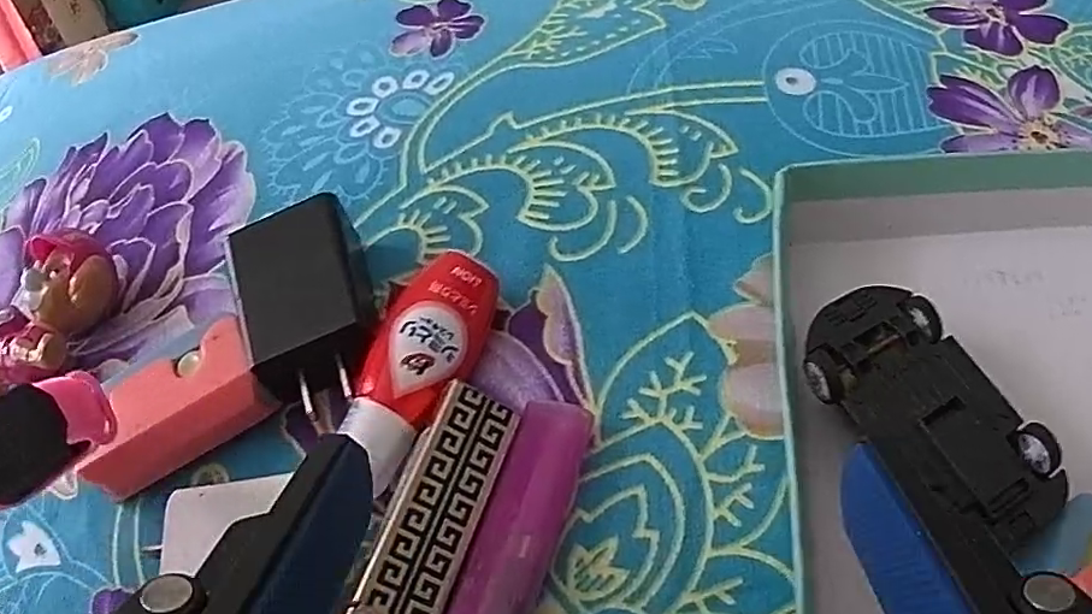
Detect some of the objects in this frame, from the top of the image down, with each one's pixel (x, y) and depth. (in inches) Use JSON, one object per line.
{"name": "black power adapter", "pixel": [301, 279], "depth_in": 8.0}
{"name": "red glue bottle", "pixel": [434, 334], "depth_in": 7.8}
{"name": "black toy car", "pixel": [883, 355], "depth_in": 6.4}

